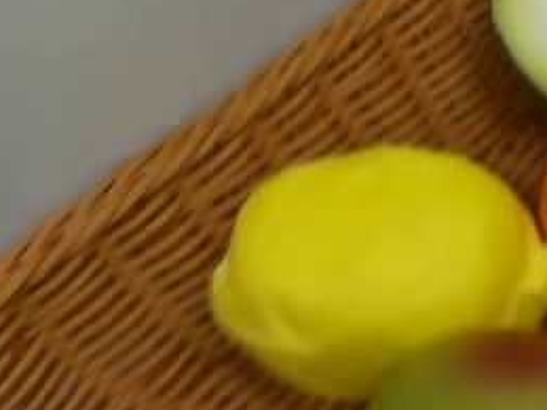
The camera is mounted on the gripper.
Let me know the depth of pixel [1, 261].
30.9 cm
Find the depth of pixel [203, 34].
31.4 cm
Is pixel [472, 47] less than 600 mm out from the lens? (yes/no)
Yes
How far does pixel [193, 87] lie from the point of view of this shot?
32.4 cm
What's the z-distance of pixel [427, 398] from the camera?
25.4 cm
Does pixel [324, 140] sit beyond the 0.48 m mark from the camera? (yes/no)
No
